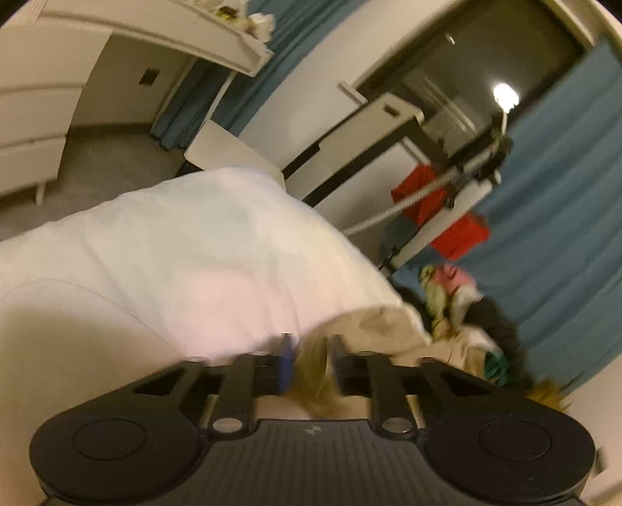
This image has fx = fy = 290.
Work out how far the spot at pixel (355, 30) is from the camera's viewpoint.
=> 110.7 centimeters
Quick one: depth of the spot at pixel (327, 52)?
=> 118.5 centimeters
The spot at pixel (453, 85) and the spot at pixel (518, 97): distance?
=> 36.7 centimeters
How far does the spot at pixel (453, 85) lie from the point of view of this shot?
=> 119.8 centimeters
